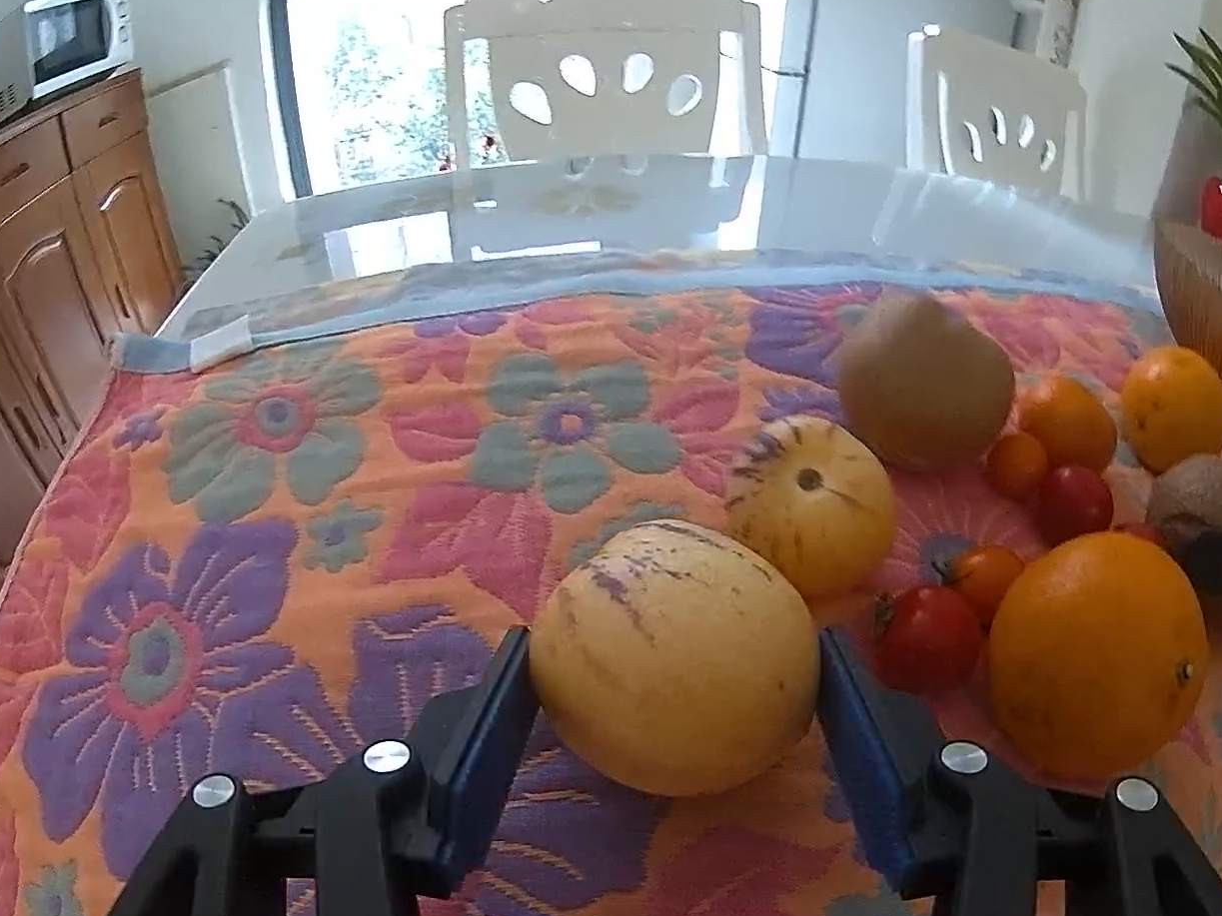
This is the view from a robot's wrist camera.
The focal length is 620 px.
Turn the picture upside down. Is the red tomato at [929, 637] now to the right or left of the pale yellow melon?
left

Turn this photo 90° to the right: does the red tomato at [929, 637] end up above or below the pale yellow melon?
below

